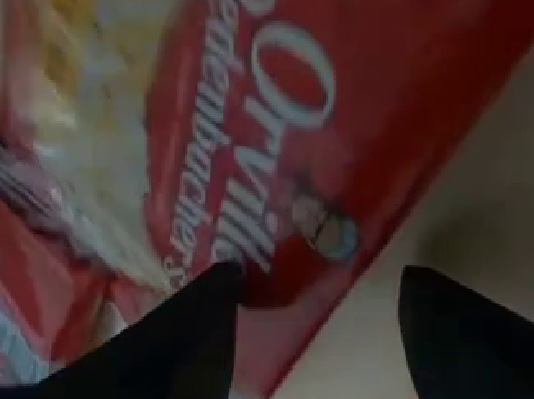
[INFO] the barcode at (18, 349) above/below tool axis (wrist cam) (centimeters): down by 5
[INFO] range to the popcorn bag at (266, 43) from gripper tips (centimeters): 5
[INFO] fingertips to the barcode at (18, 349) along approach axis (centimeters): 5
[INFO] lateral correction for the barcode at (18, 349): left
